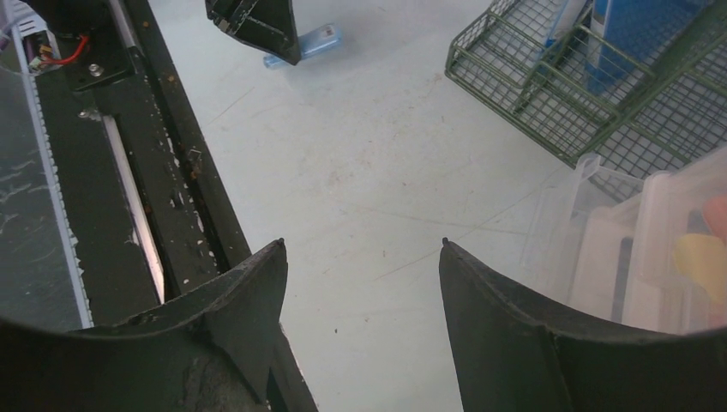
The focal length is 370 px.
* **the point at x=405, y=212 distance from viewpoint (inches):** 14.6
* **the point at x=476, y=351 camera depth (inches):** 4.0
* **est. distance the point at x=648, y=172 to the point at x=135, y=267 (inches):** 20.7
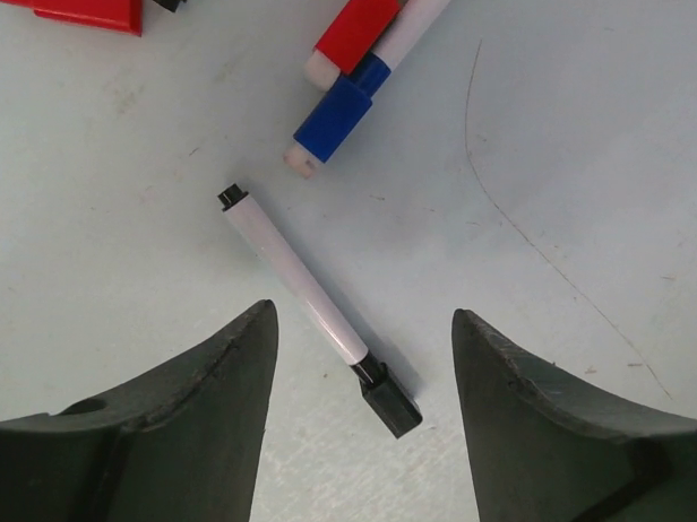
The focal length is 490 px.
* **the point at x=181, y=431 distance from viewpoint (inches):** 2.9
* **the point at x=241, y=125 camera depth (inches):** 5.8
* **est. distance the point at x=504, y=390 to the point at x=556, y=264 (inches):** 3.9
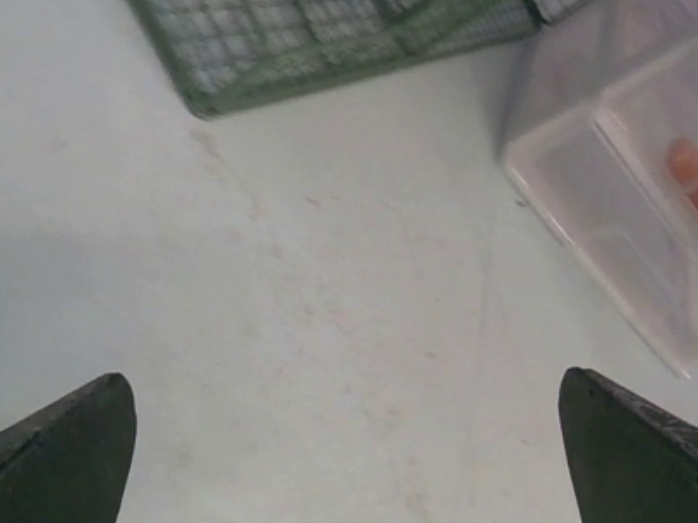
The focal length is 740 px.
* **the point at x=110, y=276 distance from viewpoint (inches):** 9.5
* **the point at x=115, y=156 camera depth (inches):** 10.3
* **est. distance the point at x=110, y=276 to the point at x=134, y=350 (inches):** 1.0
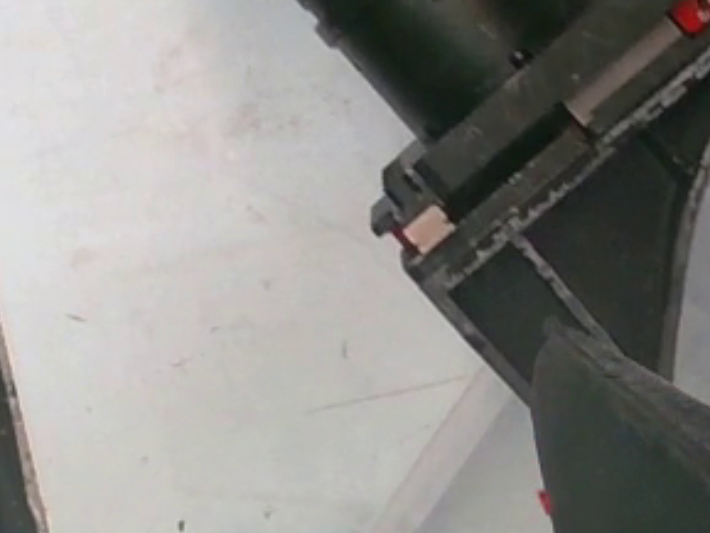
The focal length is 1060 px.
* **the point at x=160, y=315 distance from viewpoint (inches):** 14.5
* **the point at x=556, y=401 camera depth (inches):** 5.6
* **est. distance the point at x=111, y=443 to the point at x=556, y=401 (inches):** 9.4
